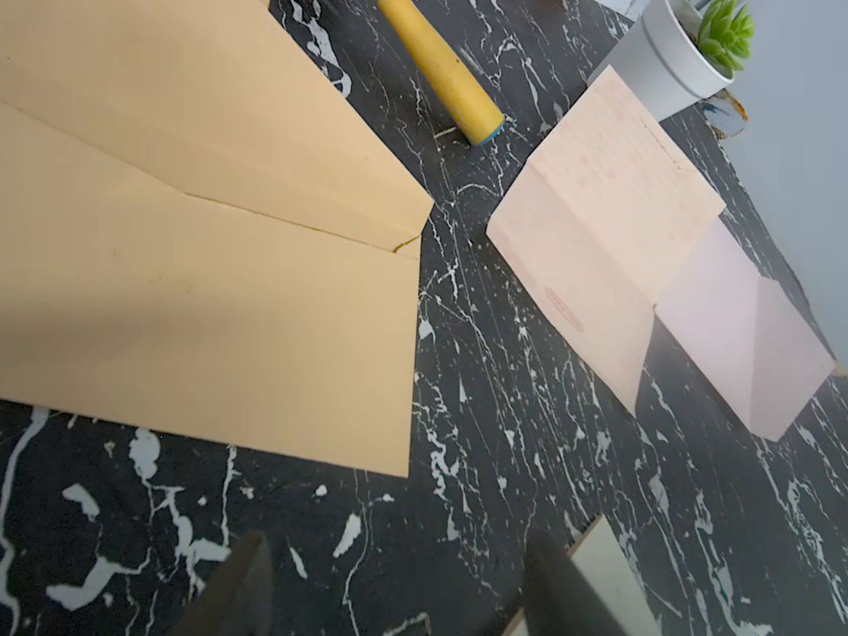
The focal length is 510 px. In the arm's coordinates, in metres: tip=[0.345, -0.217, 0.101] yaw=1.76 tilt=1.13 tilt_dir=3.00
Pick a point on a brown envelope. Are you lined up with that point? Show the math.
Brown envelope: at (54, 192)
Spot straight below the gripper: (238, 579)
Gap right in the image ≈ -0.083 m
Gap up in the image ≈ 0.105 m
Image right, in the arm's axes = (cos(yaw), sin(yaw)) = (cos(1.76), sin(1.76)) = (-0.188, 0.982)
Image up, in the arm's axes = (-sin(yaw), cos(yaw)) = (-0.982, -0.188)
Move = gap right × image right + gap up × image up = -0.083 × (-0.188, 0.982) + 0.105 × (-0.982, -0.188) = (-0.088, -0.101) m
Goal = tip + move = (0.345, -0.217) + (-0.088, -0.101) = (0.257, -0.318) m
Distance to move = √((-0.088)² + (-0.101)²) = 0.134 m
Lined up (within 0.02 m)? 0.134 ≥ 0.02, so no
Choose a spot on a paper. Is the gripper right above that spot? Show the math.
Paper: at (600, 561)
Spot straight below the gripper: (238, 579)
Gap right in the image ≈ 0.168 m
Gap up in the image ≈ 0.011 m
Image right, in the arm's axes = (cos(yaw), sin(yaw)) = (cos(1.76), sin(1.76)) = (-0.188, 0.982)
Image up, in the arm's axes = (-sin(yaw), cos(yaw)) = (-0.982, -0.188)
Move = gap right × image right + gap up × image up = 0.168 × (-0.188, 0.982) + 0.011 × (-0.982, -0.188) = (-0.042, 0.163) m
Goal = tip + move = (0.345, -0.217) + (-0.042, 0.163) = (0.303, -0.054) m
Distance to move = √((-0.042)² + 0.163²) = 0.168 m
Lined up (within 0.02 m)? 0.168 ≥ 0.02, so no
